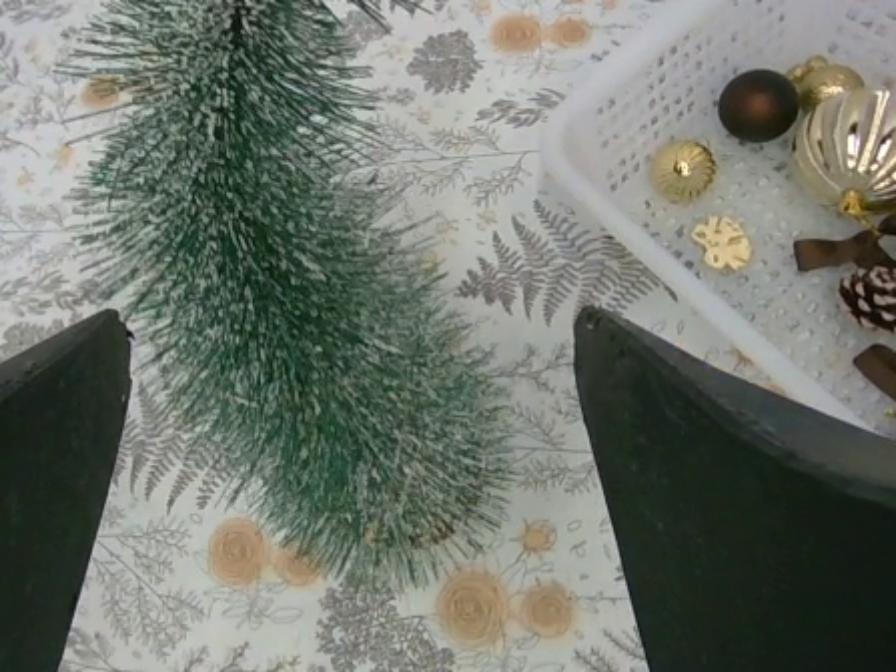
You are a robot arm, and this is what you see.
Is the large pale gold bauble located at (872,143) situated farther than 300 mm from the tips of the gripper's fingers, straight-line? Yes.
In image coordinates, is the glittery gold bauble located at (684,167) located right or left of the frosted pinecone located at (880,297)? Left.
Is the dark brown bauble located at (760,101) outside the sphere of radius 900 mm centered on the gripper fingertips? No.
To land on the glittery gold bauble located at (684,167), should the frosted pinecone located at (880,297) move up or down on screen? Up.
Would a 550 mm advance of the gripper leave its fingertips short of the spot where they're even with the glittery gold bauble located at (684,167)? No.
